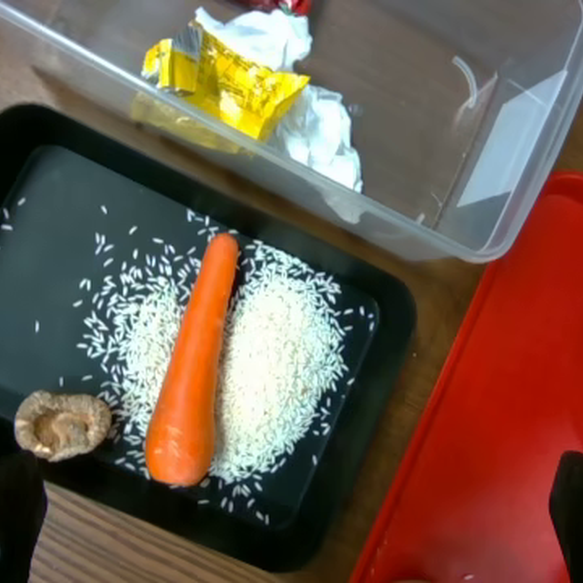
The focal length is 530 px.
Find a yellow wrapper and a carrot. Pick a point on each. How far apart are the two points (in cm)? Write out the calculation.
Yellow wrapper: pixel (245, 94), depth ≈ 29.3 cm
Carrot: pixel (180, 434), depth ≈ 29.2 cm
Gap across the image ≈ 19.3 cm
Depth gap = 29.3 - 29.2 = 0.1 cm
Distance = √(gap across the image² + depth gap²) = √(19.3² + 0.1²) = 19.3 cm
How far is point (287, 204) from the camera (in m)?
0.351
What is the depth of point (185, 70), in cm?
25.6
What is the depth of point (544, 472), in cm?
37.0
